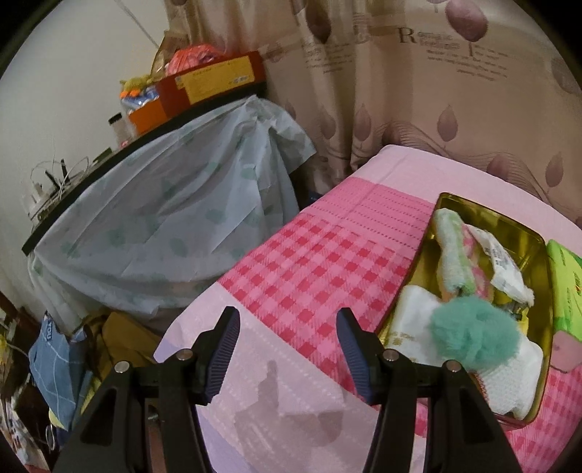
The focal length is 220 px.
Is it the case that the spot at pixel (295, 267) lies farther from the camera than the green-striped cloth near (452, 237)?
yes
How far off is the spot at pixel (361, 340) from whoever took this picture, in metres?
~0.085m
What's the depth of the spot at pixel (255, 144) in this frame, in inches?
~25.0in
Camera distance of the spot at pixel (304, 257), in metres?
~0.271m
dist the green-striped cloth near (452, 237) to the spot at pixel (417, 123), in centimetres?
~38.6cm
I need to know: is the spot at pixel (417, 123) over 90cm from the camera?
no
